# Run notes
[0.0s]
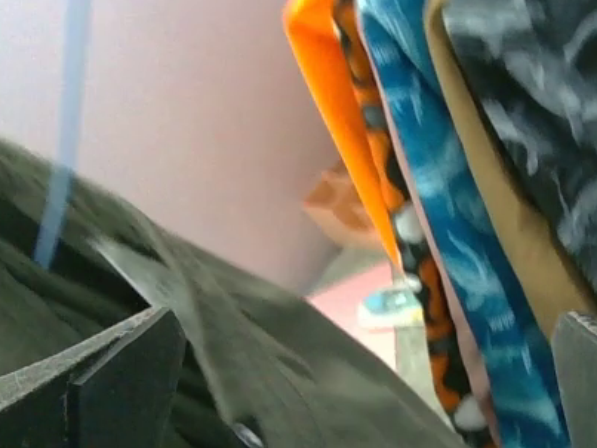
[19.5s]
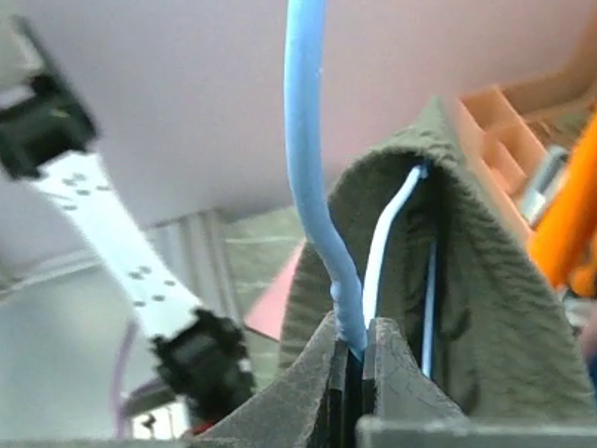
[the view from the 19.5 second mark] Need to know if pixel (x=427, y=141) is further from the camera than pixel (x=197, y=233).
nope
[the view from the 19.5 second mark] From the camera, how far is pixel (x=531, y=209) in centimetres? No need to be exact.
The depth is 80 centimetres.
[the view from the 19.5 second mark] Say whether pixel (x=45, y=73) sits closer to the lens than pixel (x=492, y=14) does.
yep
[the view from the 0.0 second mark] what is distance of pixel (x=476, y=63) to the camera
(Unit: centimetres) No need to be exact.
Roughly 38 centimetres from the viewpoint.
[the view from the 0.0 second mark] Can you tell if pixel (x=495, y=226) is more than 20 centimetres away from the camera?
yep
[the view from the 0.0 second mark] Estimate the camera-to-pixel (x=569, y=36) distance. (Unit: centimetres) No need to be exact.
38 centimetres or so.
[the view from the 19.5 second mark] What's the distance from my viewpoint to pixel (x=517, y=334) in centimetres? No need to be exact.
The camera is 24 centimetres from pixel (x=517, y=334).
